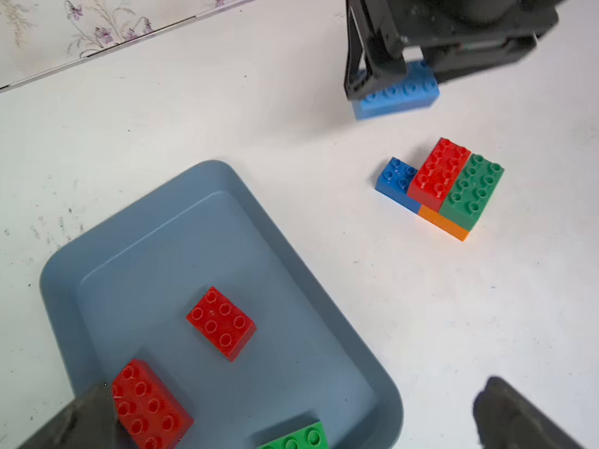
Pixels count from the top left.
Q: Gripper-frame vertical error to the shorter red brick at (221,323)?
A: Down: 13.7 centimetres.
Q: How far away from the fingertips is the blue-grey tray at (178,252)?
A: 28.6 centimetres.
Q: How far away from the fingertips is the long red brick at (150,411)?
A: 22.7 centimetres.
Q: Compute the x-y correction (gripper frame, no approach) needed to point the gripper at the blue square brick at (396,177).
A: Right: 9.8 centimetres and down: 6.7 centimetres.
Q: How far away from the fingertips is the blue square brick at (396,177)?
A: 29.4 centimetres.
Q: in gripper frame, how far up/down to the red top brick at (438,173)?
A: Down: 5.4 centimetres.
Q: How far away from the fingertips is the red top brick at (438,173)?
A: 28.5 centimetres.
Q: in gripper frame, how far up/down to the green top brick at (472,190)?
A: Down: 6.2 centimetres.
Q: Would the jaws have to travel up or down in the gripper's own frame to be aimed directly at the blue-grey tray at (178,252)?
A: Down.
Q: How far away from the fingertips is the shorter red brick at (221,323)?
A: 21.8 centimetres.
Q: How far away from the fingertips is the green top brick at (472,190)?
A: 28.6 centimetres.
